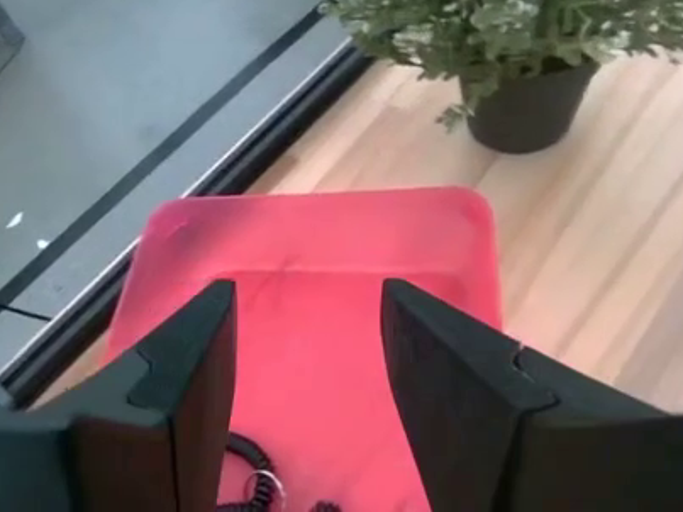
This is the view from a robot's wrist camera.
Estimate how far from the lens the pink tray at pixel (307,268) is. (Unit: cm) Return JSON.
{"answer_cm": 35.5}

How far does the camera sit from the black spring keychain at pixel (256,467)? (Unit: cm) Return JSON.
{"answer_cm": 28.4}

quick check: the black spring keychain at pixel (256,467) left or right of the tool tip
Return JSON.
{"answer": "left"}

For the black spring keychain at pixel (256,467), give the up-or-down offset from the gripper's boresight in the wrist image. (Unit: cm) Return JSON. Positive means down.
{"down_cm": 16.6}

